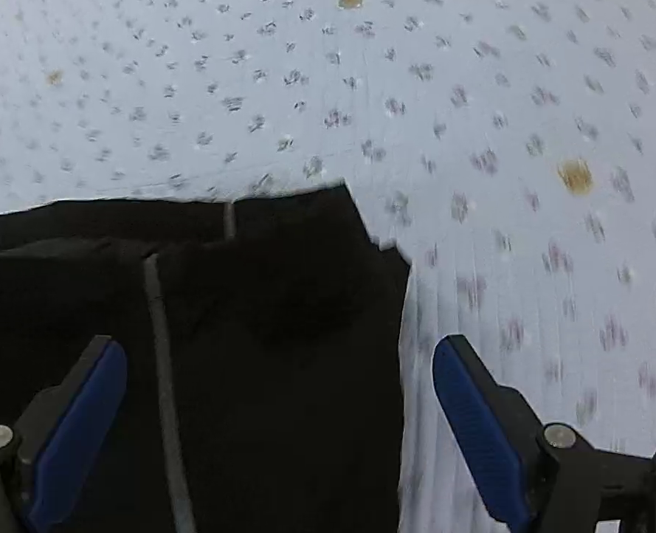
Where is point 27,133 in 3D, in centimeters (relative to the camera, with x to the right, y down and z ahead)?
(-29.8, -13.2, 37.7)

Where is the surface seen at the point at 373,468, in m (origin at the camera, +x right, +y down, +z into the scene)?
(0.022, 0.089, 0.190)

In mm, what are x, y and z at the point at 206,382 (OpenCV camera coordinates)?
(-55, 53, 202)

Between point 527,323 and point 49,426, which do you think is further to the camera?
point 527,323

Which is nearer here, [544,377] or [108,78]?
[544,377]

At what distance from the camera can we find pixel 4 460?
0.064 metres

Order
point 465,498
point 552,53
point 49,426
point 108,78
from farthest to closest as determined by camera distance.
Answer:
point 108,78 → point 552,53 → point 465,498 → point 49,426

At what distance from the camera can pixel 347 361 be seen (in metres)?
0.205

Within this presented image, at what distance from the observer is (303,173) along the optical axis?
0.270 meters

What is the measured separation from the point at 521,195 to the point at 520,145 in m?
0.033

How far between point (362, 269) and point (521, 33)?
207mm

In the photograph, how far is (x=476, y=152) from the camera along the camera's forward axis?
24.5cm

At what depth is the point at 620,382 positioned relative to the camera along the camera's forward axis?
0.589ft

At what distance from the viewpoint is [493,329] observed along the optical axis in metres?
0.211

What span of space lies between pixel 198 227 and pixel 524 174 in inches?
7.06

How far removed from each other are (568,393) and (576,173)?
0.383ft

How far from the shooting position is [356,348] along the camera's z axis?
207 mm

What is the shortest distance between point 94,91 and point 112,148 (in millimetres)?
91

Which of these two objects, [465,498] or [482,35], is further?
[482,35]

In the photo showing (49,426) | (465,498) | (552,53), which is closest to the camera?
(49,426)

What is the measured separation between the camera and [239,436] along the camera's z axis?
0.193 m

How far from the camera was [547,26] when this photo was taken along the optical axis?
0.870 ft

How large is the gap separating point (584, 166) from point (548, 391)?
0.403 ft
